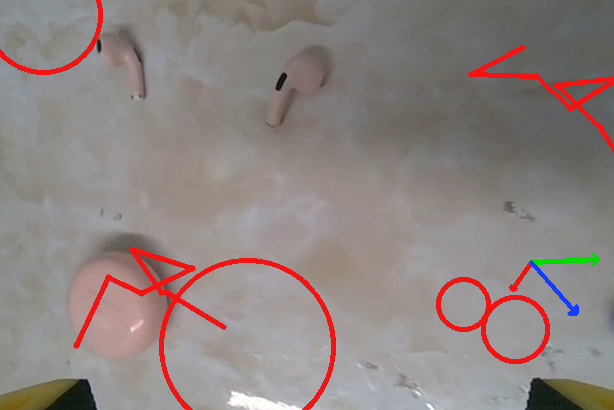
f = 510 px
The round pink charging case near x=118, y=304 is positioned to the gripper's left.
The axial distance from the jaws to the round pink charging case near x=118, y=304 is 116 mm.
